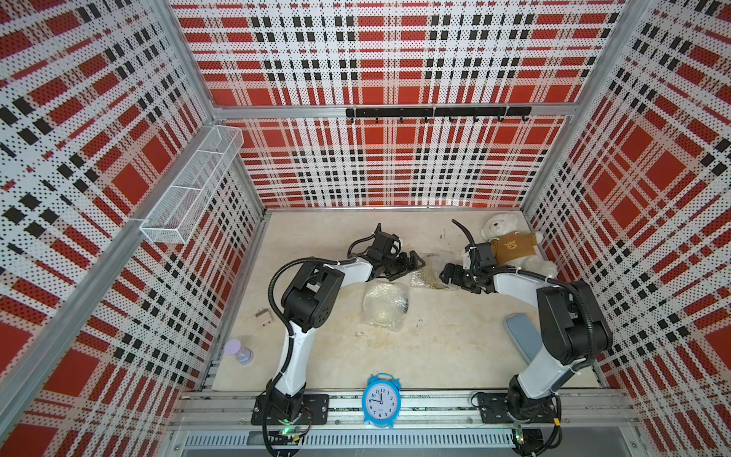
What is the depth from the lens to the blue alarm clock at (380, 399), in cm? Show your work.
Edge pixels: (361, 399), (400, 399)
True size ≈ 10.3 cm
Apparent size = 400 − 361 = 39 px
Focal length ≈ 280 px
Distance = focal length × true size ÷ apparent size = 280 × 10.3 ÷ 39 = 73.9 cm
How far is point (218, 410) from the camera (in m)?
0.760
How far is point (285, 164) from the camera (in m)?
1.098
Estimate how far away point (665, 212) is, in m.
0.657
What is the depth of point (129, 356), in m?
0.620
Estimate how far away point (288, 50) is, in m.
0.792
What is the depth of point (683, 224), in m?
0.618
